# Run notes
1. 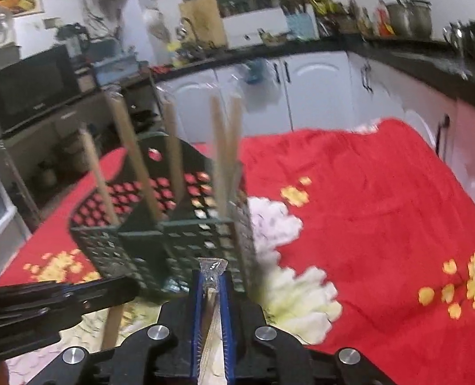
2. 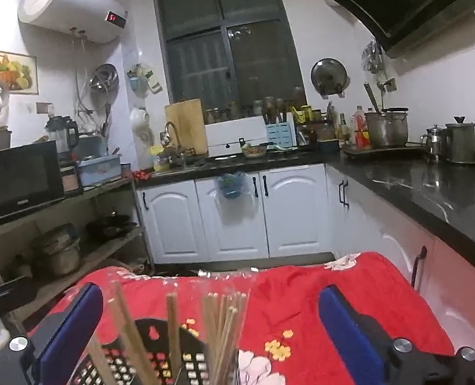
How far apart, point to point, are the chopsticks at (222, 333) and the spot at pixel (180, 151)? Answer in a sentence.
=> From the chopsticks at (222, 333) to the spot at pixel (180, 151) it is 1.966 m.
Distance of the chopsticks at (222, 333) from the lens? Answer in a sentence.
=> The distance between the lens and the chopsticks at (222, 333) is 0.224 m.
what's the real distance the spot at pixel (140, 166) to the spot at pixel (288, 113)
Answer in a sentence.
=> The distance from the spot at pixel (140, 166) to the spot at pixel (288, 113) is 1.239 m.
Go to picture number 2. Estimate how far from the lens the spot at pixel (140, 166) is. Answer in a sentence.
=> The spot at pixel (140, 166) lies at roughly 2.038 m from the camera.
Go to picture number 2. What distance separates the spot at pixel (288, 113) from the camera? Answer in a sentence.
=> The camera is separated from the spot at pixel (288, 113) by 2.058 m.
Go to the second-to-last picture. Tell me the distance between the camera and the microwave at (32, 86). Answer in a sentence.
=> The distance between the lens and the microwave at (32, 86) is 0.775 m.
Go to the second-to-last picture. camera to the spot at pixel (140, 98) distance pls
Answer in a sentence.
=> The spot at pixel (140, 98) sits 1.719 m from the camera.
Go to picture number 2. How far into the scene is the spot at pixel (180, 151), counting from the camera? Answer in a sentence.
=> In camera coordinates, the spot at pixel (180, 151) has a depth of 2.089 m.
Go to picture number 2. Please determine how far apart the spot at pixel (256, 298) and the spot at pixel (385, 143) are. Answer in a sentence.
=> The 3D distance between the spot at pixel (256, 298) and the spot at pixel (385, 143) comes to 1.027 m.
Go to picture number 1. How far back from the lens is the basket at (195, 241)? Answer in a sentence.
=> Measured from the camera, the basket at (195, 241) is 0.217 m away.
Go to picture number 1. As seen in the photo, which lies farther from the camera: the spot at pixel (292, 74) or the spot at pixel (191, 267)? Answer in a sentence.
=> Of the spot at pixel (292, 74) and the spot at pixel (191, 267), the one farther from the camera is the spot at pixel (292, 74).
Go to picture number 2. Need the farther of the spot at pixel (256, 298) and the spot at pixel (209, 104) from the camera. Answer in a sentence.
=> Of the spot at pixel (256, 298) and the spot at pixel (209, 104), the more remote from the camera is the spot at pixel (209, 104).
